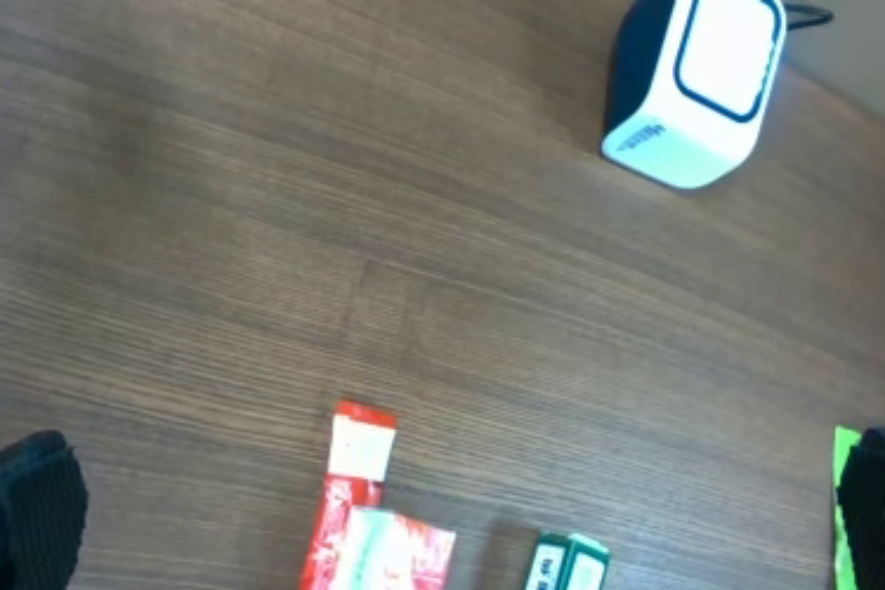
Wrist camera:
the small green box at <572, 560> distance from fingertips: 0.312 m
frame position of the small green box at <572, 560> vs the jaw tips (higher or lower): lower
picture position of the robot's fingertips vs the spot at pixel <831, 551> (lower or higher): higher
